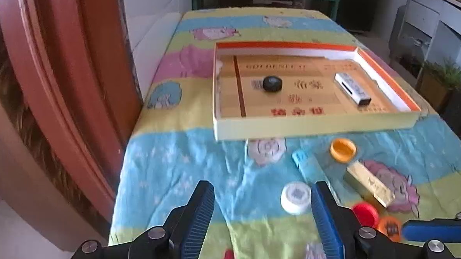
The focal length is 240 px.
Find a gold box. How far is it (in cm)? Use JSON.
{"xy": [369, 183], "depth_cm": 22.5}
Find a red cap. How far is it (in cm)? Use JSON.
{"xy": [366, 213], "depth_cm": 20.8}
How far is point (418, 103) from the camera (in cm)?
38.3
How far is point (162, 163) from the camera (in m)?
0.245
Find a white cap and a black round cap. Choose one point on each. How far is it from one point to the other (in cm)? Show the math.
White cap: at (296, 198), depth: about 21.4 cm
Black round cap: at (271, 83), depth: about 35.4 cm
Difference in the image plane: about 13.2 cm
Depth difference = 35.4 - 21.4 = 14.0 cm
Total distance = sqrt(difference in the image plane^2 + depth difference^2) = sqrt(13.2^2 + 14.0^2) = 19.2 cm
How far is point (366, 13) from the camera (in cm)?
219.2
